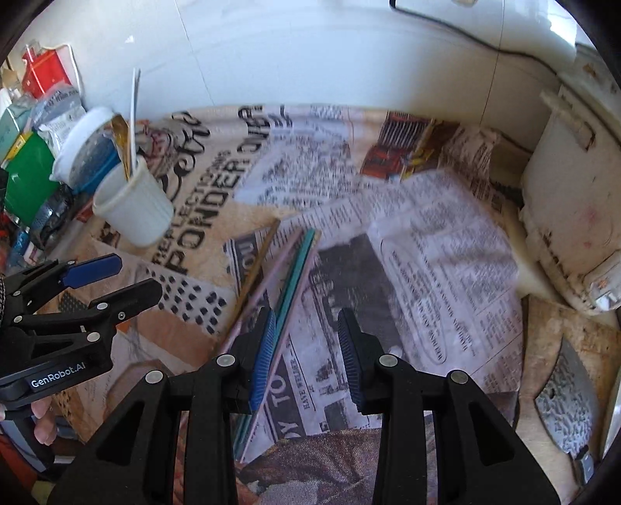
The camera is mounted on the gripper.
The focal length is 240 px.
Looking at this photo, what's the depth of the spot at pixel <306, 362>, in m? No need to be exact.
0.19 metres
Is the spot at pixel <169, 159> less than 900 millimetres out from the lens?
yes
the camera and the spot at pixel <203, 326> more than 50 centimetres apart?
no
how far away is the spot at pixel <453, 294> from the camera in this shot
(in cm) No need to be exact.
20 centimetres
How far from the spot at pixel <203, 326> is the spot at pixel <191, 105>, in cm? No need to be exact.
39 centimetres
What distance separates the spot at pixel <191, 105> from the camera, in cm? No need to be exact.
35 centimetres
